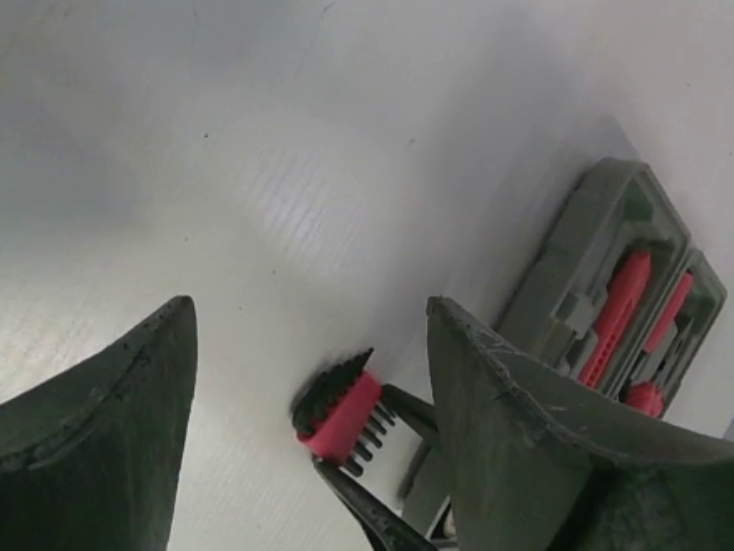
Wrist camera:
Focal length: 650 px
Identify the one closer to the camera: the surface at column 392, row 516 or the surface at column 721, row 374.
surface at column 392, row 516
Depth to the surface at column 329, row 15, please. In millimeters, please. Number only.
172
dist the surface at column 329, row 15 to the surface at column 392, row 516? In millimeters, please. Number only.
162
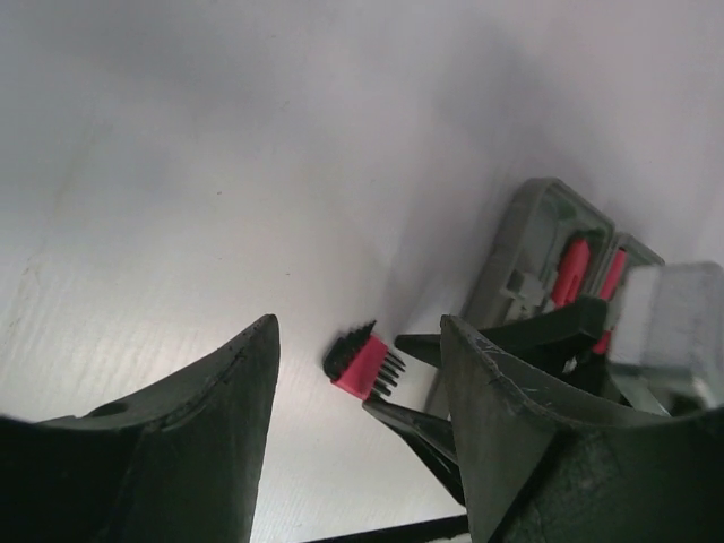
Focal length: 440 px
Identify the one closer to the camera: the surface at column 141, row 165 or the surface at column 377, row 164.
surface at column 141, row 165
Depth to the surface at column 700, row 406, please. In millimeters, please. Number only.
110
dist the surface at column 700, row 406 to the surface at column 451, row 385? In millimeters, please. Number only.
63
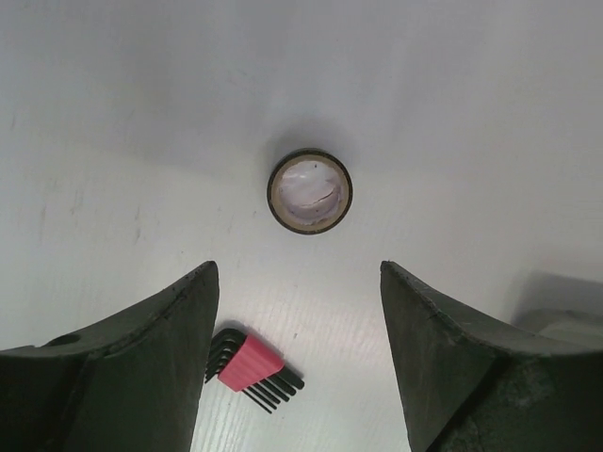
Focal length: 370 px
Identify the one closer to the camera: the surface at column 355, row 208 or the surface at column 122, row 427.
surface at column 122, row 427
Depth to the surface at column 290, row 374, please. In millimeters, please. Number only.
222
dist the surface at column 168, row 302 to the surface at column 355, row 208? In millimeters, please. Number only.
120
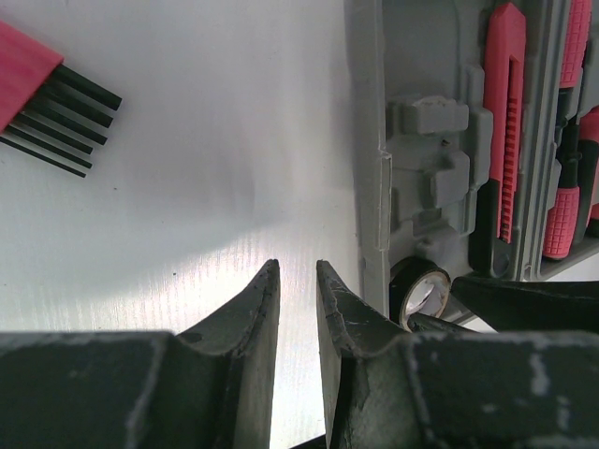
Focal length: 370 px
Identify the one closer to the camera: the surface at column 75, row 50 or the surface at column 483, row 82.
surface at column 75, row 50
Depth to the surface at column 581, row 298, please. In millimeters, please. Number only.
144
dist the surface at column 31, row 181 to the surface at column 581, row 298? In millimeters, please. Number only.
210
